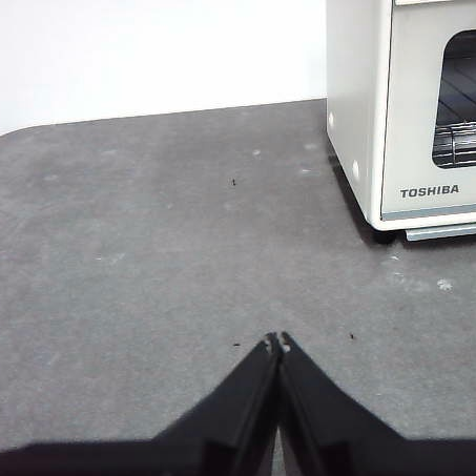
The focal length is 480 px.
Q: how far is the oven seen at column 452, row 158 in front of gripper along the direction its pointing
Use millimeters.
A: Approx. 222 mm.
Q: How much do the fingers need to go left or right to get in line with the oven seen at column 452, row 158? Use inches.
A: Right 4.7 in.
